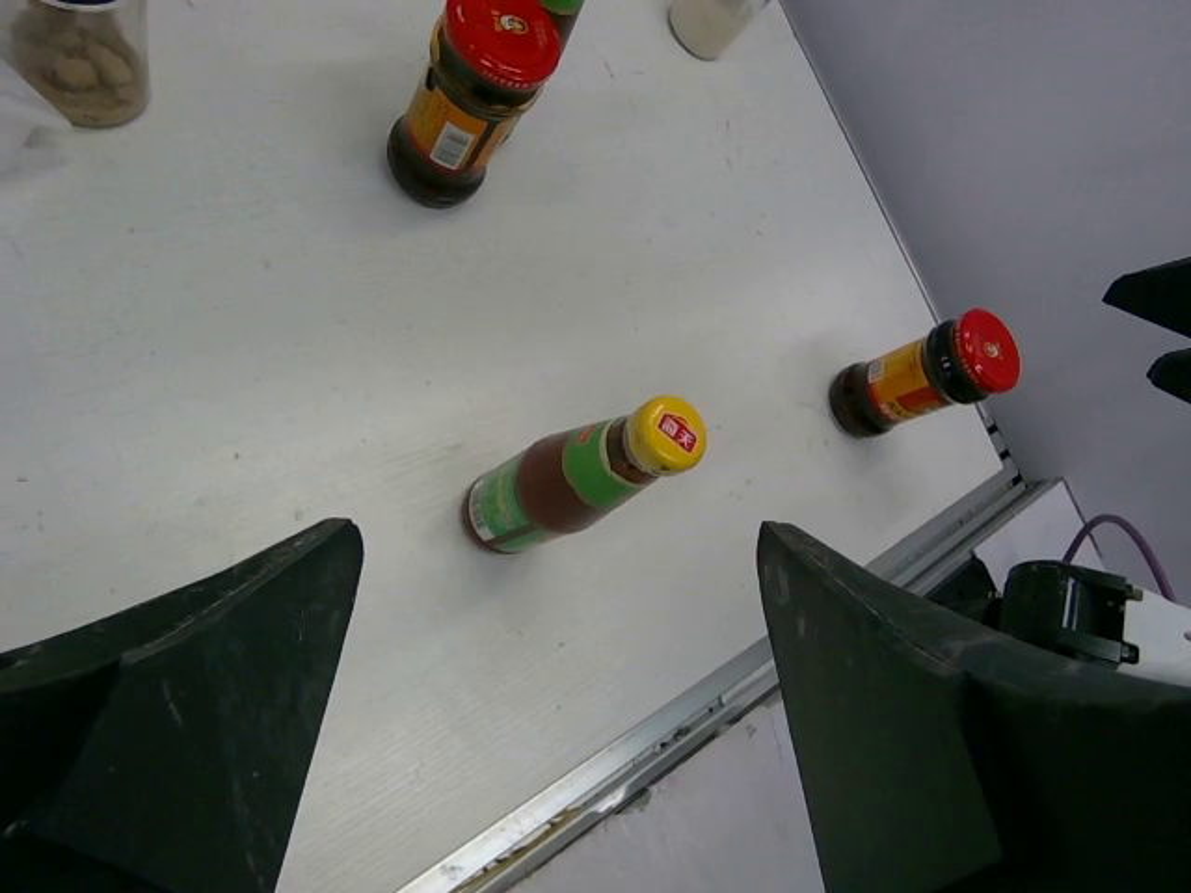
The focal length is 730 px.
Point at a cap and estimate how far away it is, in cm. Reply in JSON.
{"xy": [667, 432], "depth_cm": 29.8}
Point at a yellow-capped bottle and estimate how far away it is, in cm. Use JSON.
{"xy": [555, 488], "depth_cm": 35.2}
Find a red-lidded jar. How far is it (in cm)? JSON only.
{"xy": [970, 361], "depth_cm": 53.0}
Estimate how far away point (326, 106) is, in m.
0.475
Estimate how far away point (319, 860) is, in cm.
36.5
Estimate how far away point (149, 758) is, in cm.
8.1
